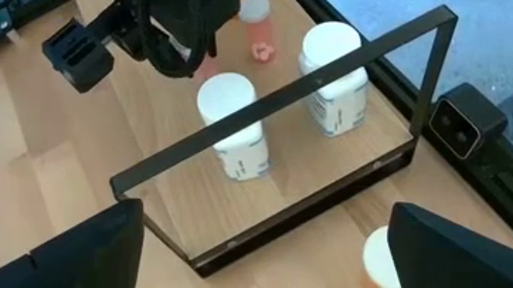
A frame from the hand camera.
**Question:** Under 10 cm from my fingertips to the pale round cap located at x=379, y=256? Return JSON.
**Answer:** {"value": false}

**Question:** Verify: TCP axis passes within 1.7 cm of the white cap located at x=255, y=3. Return JSON.
**Answer:** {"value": false}

**Question:** The white bottle located at x=337, y=104 sits on which side of the fingers, left or right? Return JSON.
**Answer:** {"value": "right"}

**Question:** Robot self-check: advance 50 cm in gripper direction; still short of the white bottle located at x=337, y=104? Return JSON.
**Answer:** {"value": false}

